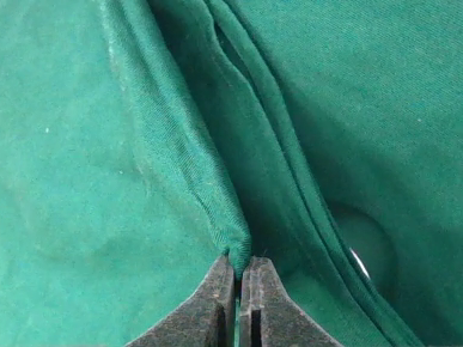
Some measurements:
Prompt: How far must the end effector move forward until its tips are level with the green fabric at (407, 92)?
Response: 56 millimeters

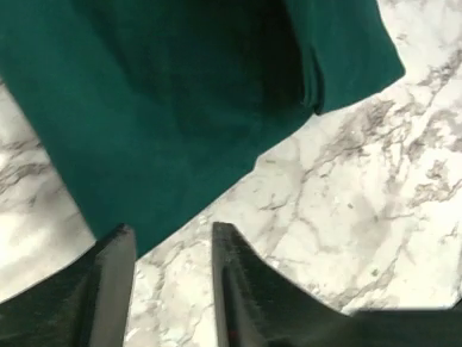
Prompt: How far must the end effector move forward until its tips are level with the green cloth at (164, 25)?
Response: 195 millimeters

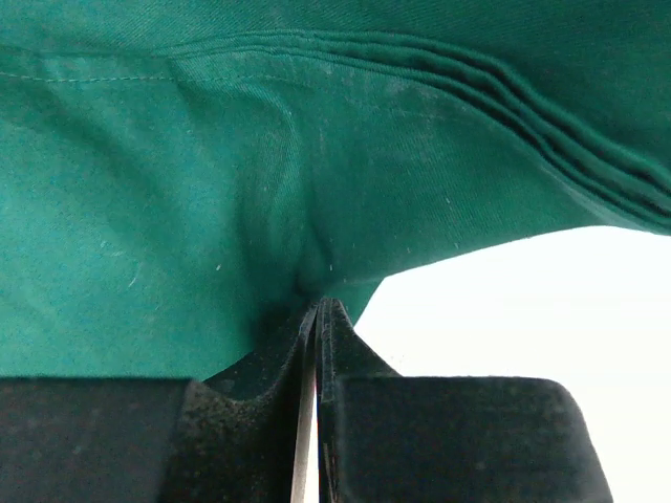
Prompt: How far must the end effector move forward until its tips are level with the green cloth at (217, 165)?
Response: 41 millimeters

